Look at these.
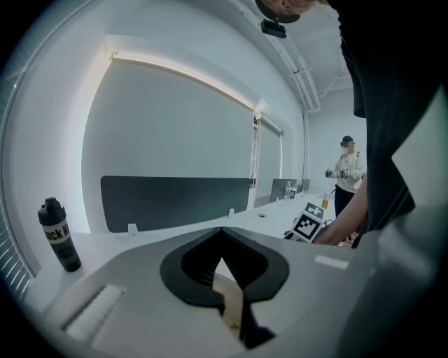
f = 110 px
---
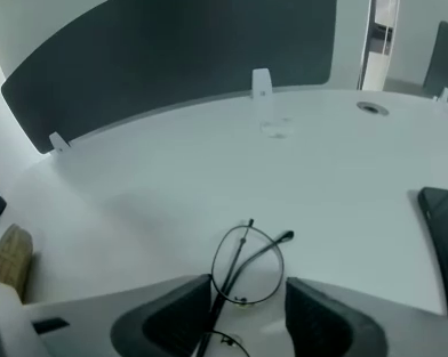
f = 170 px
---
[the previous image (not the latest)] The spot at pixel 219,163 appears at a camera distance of 802 millimetres.
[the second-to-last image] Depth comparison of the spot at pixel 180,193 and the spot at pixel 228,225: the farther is the spot at pixel 228,225.
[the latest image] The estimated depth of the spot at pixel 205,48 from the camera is 287 millimetres.
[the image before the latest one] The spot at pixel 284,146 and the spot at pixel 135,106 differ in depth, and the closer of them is the spot at pixel 135,106.
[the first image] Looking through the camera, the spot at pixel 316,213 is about 210 millimetres away.
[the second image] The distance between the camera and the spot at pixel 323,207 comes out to 132 millimetres.
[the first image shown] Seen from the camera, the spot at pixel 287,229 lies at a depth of 512 millimetres.
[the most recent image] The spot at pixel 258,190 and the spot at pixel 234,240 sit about 55 millimetres from each other.
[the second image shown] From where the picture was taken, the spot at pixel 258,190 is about 161 millimetres away.
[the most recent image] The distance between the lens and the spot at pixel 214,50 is 291 millimetres.
